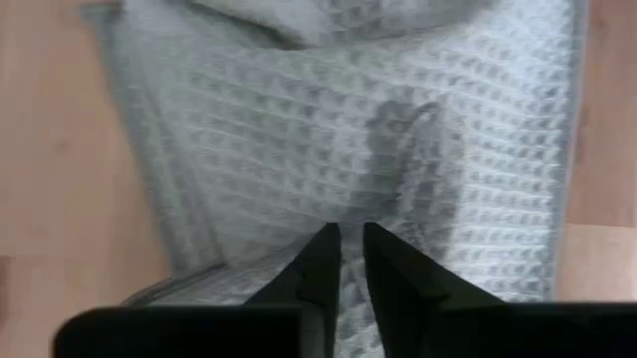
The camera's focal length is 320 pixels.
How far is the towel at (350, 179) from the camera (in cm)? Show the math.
True size ≈ 17.1 cm
Edge pixels: (145, 179), (568, 179)
Size in pixels = 568 - 145 = 423 px
Depth = focal length · true size / size in pixels = 320 · 17.1 / 423 = 12.9 cm
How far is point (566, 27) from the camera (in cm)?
13.5
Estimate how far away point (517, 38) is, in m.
0.12
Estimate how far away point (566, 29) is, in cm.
13.5
